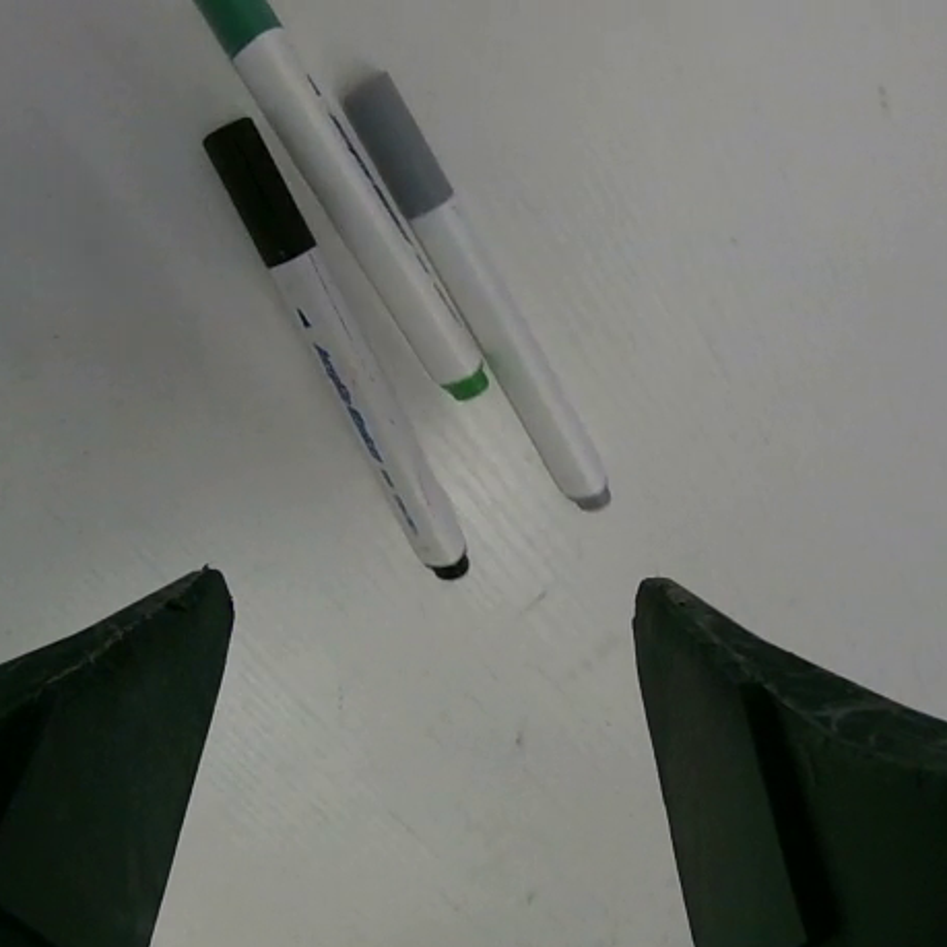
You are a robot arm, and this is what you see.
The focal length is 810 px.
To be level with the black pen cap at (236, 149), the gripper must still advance 87 mm.
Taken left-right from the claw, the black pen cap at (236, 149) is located 43 mm to the left.
